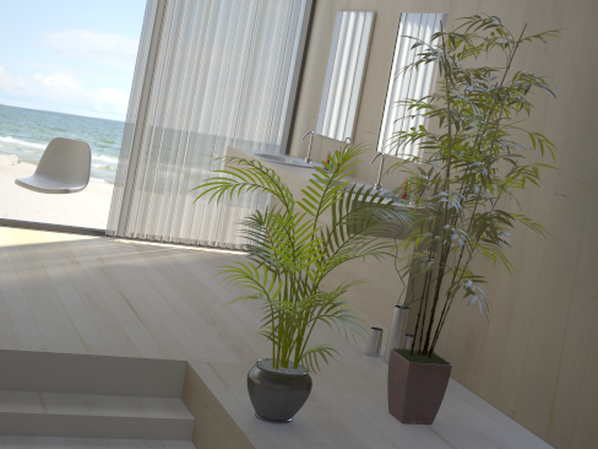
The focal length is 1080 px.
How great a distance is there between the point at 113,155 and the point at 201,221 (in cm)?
1023

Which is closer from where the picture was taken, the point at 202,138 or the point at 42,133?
the point at 202,138

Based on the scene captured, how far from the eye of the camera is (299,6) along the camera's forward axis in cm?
786

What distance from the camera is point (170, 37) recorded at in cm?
765

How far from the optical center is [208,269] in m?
7.28

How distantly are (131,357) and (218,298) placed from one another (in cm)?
152

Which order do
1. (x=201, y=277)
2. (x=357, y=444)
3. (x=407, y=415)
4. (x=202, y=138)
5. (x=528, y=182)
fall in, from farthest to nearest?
(x=202, y=138) > (x=201, y=277) > (x=528, y=182) > (x=407, y=415) > (x=357, y=444)

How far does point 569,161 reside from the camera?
4711mm

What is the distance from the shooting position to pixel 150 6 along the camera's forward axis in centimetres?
754

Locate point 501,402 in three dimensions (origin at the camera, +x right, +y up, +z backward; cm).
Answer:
(93, -82, -504)

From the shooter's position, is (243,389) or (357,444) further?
(243,389)

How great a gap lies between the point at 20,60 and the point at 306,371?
46.0 ft

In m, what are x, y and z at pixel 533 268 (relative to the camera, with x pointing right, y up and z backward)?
(1.06, -0.20, -4.90)

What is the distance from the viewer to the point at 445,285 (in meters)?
5.66

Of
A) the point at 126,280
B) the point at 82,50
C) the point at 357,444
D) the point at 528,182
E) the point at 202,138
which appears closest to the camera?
the point at 357,444

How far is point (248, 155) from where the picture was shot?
7263 millimetres

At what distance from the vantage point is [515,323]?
4995mm

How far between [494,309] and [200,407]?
1452 millimetres

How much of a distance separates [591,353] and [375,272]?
1909mm

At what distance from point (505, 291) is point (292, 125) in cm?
337

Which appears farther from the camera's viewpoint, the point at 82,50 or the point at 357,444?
the point at 82,50

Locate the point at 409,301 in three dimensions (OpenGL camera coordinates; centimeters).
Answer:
(59, -40, -580)

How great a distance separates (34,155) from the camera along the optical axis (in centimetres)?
1762
